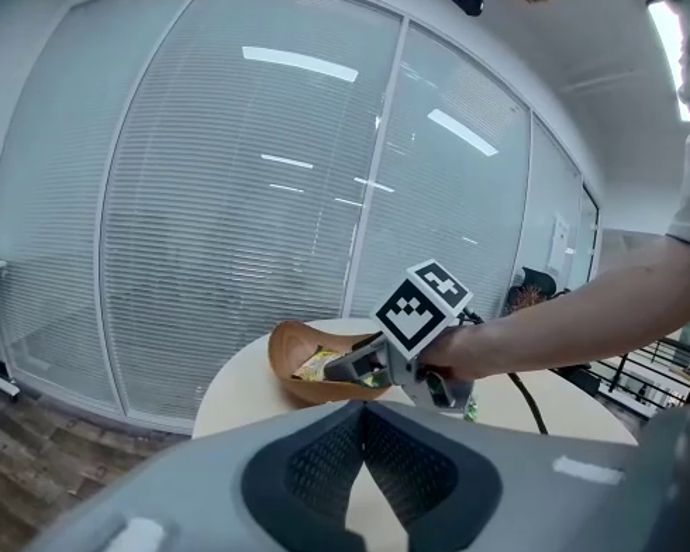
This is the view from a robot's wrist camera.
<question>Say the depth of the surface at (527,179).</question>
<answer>110.9 centimeters.</answer>
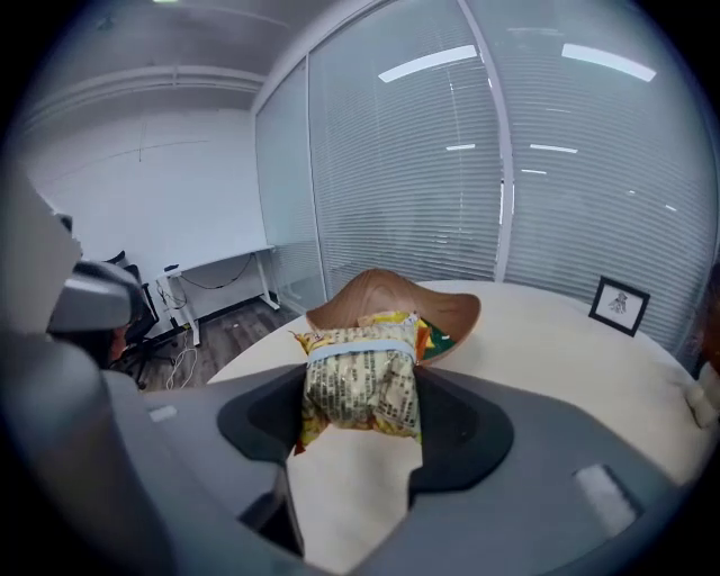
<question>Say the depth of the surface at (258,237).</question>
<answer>177.8 centimeters.</answer>
